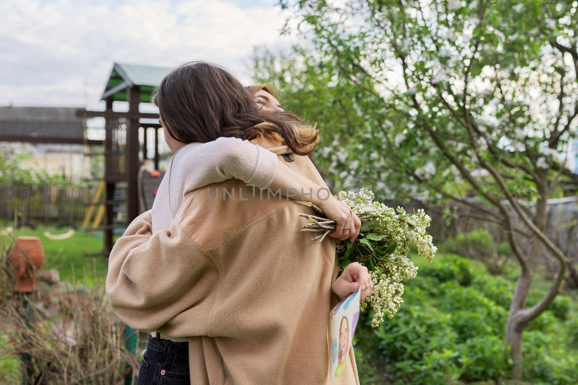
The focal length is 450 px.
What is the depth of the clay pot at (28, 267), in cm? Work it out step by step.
Opposite edges: (25, 236), (25, 292)
True size ≈ 33.7 cm
Size in the image = 292 − 236 = 56 px
Distance from the camera = focal length × true size ÷ size in the image = 450 × 33.7 ÷ 56 = 270.8 cm
